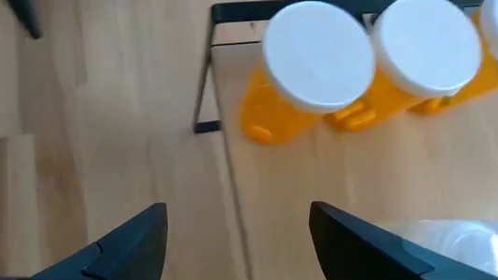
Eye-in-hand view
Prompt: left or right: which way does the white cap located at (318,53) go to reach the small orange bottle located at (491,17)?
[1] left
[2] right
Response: [2]

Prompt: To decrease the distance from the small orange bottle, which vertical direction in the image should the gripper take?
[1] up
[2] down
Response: [1]

